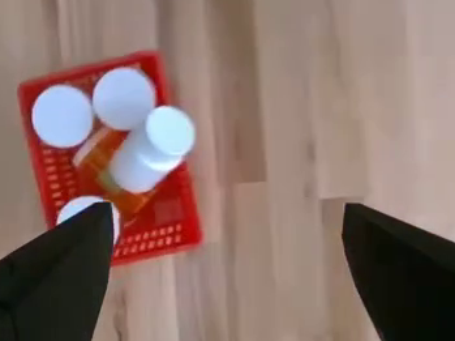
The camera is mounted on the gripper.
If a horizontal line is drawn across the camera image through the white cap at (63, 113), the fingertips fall below it.
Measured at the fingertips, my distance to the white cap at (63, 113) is 22.9 cm.
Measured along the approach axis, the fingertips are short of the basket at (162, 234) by 18.6 cm.
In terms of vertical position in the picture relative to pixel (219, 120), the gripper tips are further down.
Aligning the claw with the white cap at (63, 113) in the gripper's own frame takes 10.5 cm to the left and 3.0 cm down.
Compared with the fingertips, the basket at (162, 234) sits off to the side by 3.4 cm to the left.
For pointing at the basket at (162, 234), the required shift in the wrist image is down.
